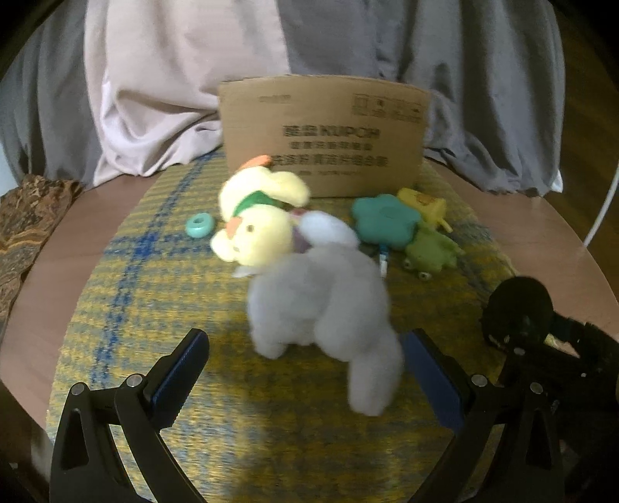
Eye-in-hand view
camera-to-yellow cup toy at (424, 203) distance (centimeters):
24
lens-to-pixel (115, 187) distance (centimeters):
39
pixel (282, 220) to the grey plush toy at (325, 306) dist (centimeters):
9
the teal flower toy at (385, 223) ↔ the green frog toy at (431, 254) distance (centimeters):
5
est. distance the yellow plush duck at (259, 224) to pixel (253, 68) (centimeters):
40
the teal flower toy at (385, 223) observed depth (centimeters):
22
